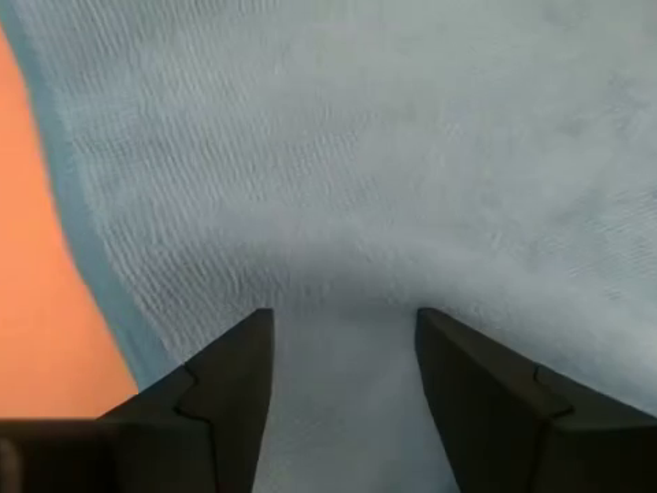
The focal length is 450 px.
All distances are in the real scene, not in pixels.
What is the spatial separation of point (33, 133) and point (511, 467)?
0.14 metres

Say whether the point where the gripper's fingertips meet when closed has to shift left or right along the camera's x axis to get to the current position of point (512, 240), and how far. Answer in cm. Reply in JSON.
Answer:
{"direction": "right", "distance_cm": 4.9}

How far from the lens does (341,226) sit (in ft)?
0.42

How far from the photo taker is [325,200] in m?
0.13

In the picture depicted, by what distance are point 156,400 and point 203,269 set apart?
62 millimetres

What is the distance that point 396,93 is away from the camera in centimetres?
13.6

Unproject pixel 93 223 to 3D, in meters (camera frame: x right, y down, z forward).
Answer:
(-0.064, -0.006, 0.119)

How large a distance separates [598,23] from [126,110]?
0.15 m

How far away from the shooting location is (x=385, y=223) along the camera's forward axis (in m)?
0.13

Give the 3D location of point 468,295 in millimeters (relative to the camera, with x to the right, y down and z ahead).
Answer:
(40, 14, 130)

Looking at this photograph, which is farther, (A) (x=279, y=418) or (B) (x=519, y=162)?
(B) (x=519, y=162)

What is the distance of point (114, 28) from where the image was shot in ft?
0.42

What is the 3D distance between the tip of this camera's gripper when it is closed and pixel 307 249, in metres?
0.03

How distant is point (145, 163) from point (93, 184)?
0.01m

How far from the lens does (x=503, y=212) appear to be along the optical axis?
0.14m

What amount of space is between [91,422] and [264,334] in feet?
0.18

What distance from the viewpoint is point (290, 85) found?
13.2 centimetres

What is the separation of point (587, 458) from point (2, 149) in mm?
146

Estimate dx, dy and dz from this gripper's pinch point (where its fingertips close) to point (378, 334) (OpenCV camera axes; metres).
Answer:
(0.008, 0.005, 0.015)

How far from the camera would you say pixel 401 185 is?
0.13 metres

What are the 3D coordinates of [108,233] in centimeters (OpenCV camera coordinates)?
(-6.0, -0.4, 11.9)

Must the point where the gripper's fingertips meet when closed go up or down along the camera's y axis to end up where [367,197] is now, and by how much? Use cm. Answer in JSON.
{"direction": "up", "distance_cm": 3.3}

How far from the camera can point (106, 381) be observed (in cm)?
11.3
